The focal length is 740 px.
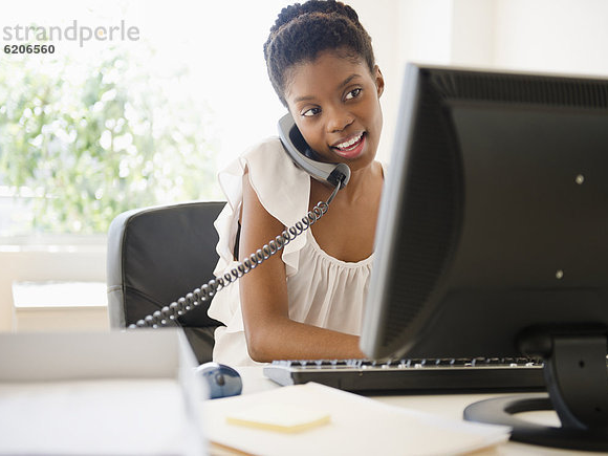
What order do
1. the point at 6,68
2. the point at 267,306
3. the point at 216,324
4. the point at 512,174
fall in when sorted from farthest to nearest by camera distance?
the point at 6,68
the point at 216,324
the point at 267,306
the point at 512,174

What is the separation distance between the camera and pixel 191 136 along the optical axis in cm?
303

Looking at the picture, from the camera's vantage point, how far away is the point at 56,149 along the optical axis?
291 centimetres

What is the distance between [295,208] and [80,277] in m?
1.64

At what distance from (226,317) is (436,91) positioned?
982 millimetres

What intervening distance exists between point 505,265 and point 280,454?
30 centimetres

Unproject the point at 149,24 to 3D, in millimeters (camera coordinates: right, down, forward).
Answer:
(-622, -818, 2977)

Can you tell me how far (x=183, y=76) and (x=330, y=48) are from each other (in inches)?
66.0

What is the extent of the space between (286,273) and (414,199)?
2.67 feet

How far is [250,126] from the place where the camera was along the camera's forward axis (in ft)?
10.2

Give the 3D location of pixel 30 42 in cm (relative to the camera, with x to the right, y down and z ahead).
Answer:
(-106, -72, 287)

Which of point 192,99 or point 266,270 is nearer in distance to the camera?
point 266,270

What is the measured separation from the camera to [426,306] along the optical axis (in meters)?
0.75

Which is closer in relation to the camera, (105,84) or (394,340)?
(394,340)

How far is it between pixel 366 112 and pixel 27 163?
73.8 inches

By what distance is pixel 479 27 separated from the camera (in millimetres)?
2940

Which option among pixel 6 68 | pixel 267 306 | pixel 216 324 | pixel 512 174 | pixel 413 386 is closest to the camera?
pixel 512 174

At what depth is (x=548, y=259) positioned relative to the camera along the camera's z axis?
77 cm

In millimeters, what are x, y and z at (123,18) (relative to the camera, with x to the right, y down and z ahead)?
(-719, -834, 2943)

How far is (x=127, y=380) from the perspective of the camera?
50cm

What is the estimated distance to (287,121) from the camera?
60.7 inches

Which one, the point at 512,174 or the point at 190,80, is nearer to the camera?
the point at 512,174

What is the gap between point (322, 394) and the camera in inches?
32.1
